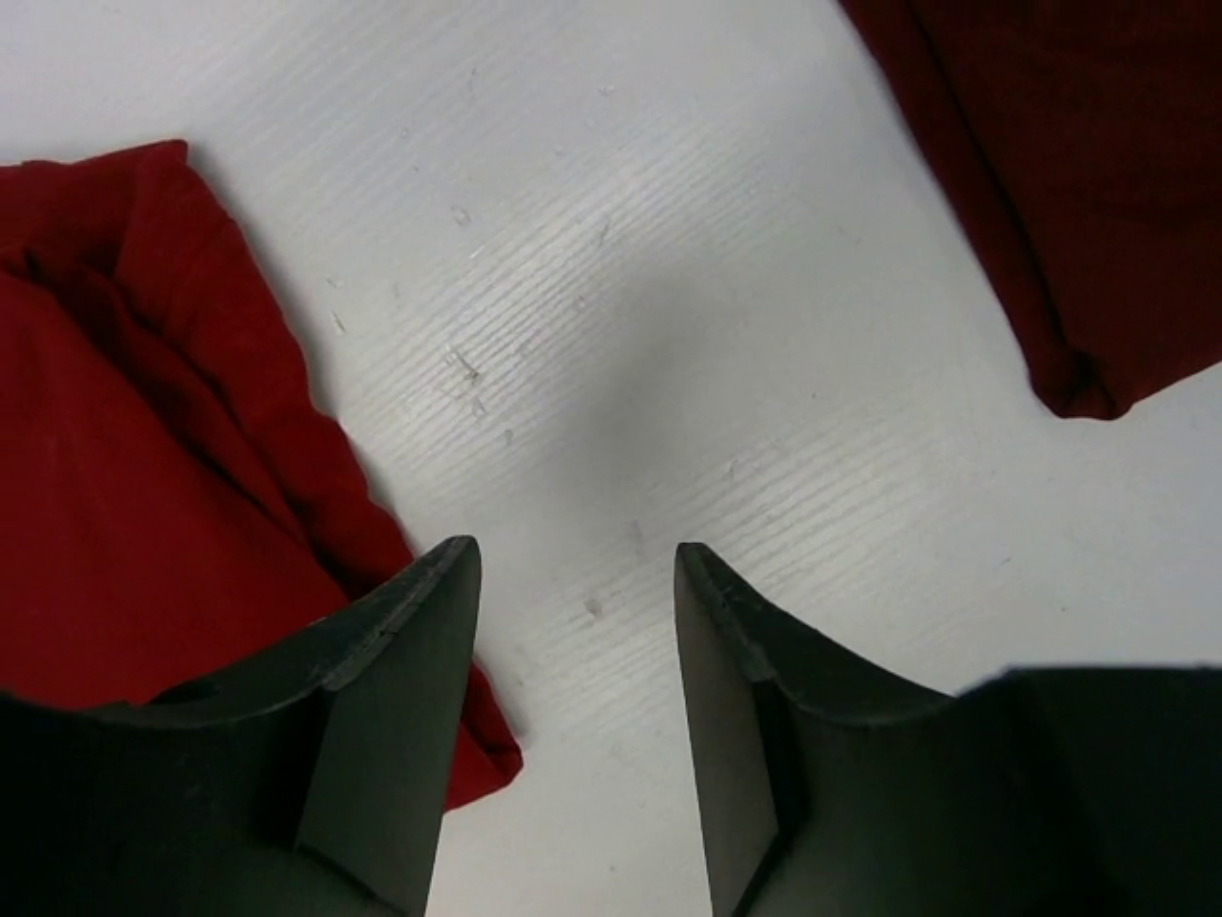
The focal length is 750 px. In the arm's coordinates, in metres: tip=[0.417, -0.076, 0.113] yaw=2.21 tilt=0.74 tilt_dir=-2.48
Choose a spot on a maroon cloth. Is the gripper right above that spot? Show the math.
Maroon cloth: pixel (1066, 119)
Where the gripper would land: (592, 482)
Error right in the image ≈ 0.133 m
Error up in the image ≈ 0.107 m
Image right, in the arm's axes = (cos(yaw), sin(yaw)) = (cos(2.21), sin(2.21)) = (-0.597, 0.803)
Image up, in the arm's axes = (-sin(yaw), cos(yaw)) = (-0.803, -0.597)
Move = error right · image right + error up · image up = 0.133 · (-0.597, 0.803) + 0.107 · (-0.803, -0.597) = (-0.165, 0.043) m
New position = tip + move = (0.417, -0.076) + (-0.165, 0.043) = (0.252, -0.033) m
Distance to move = √((-0.165)² + 0.043²) = 0.171 m
Lined up (within 0.02 m)? 0.171 ≥ 0.02, so no
